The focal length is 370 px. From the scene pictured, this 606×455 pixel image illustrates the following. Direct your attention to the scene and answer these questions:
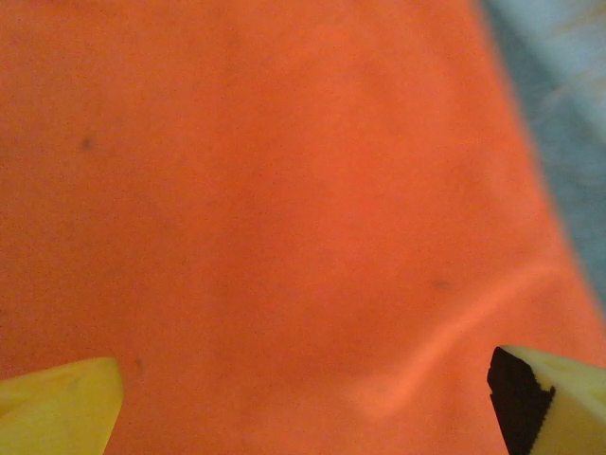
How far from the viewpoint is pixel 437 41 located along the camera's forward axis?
0.687ft

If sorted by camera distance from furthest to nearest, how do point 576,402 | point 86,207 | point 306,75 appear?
point 306,75, point 86,207, point 576,402

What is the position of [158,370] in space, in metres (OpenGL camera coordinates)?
(-0.053, -0.053, -0.140)

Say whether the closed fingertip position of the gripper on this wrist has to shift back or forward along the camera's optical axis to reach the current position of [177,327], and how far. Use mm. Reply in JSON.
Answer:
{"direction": "forward", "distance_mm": 50}

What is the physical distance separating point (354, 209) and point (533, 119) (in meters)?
0.169

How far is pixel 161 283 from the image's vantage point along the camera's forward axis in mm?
141

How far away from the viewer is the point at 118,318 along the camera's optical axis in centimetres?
13.4

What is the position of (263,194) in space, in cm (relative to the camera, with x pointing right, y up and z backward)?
(-1.5, 1.4, -16.0)

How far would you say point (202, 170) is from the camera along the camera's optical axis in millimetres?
148

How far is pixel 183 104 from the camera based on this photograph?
14.4cm

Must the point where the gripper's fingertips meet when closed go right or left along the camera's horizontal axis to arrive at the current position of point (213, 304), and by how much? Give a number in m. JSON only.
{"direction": "left", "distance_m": 0.035}

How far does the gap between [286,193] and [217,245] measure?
0.038m

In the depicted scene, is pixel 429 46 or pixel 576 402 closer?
pixel 576 402

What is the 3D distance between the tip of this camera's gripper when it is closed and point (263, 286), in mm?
68

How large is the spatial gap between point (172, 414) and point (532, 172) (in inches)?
10.27

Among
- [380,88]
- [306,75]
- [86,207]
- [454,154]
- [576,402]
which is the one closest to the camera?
[576,402]

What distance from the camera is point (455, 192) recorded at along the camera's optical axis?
0.699 feet

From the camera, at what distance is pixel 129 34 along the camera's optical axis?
13.6 centimetres

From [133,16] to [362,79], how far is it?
10.5 cm

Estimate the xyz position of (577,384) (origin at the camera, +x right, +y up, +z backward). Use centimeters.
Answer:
(5.2, -2.9, -6.9)

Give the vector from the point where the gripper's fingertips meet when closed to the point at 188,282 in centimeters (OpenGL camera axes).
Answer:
(-4.4, 1.3, -5.2)

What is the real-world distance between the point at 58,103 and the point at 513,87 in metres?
0.259

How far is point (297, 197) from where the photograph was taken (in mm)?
167

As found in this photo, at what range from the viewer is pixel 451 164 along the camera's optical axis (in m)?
0.213

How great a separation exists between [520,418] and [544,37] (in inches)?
11.10

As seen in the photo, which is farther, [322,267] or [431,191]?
[431,191]

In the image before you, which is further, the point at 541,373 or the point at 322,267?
the point at 322,267
